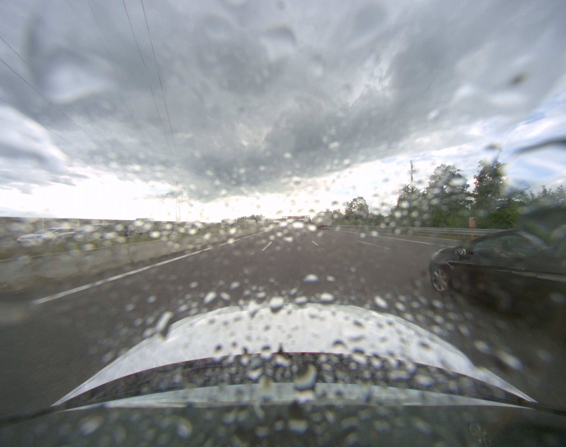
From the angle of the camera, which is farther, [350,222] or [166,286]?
[350,222]

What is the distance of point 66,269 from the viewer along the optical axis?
6402 millimetres

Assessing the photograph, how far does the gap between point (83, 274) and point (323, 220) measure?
42574 mm

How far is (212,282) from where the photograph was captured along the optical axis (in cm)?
579

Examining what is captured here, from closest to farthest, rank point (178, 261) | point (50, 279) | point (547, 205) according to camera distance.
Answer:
point (50, 279) < point (178, 261) < point (547, 205)

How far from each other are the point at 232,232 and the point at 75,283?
18.4m

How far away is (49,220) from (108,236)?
29416mm

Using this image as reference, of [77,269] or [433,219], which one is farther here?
[433,219]

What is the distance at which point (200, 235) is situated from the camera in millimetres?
15979

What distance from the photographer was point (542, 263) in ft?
8.79

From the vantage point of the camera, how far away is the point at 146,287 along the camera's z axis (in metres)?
5.51

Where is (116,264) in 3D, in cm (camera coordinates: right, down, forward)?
(-614, 151, 808)

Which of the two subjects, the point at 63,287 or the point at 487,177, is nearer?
the point at 63,287

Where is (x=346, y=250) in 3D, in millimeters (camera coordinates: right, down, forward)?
(3444, 1427, 11583)

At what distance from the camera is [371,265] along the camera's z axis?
7363 mm

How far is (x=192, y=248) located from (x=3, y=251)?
7.48 metres

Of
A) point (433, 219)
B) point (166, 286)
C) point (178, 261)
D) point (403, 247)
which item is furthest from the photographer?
point (433, 219)

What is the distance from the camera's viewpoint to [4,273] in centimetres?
506

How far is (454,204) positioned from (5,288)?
47357mm

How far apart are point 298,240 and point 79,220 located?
37.9 metres

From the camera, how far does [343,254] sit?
996 cm

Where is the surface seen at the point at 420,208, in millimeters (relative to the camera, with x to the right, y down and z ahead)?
(20655, -2277, 32032)

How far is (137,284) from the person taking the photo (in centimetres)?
573
